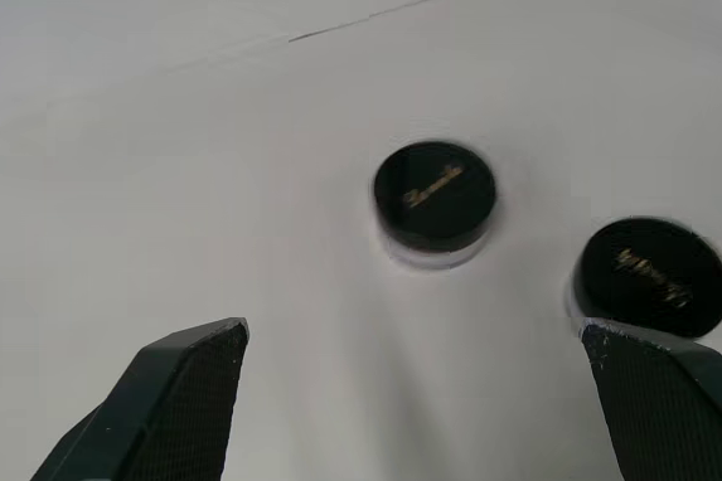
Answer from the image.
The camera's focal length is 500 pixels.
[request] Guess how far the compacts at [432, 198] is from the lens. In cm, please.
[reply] about 20.3 cm
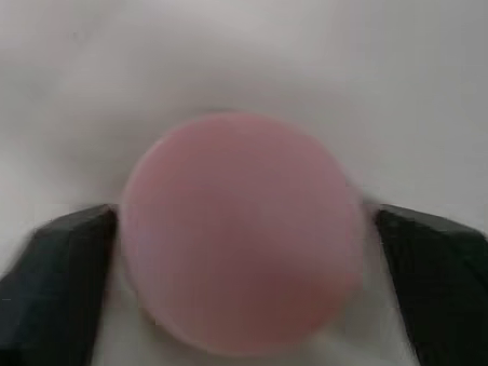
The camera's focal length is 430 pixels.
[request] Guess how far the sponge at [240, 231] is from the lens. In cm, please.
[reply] about 8.3 cm
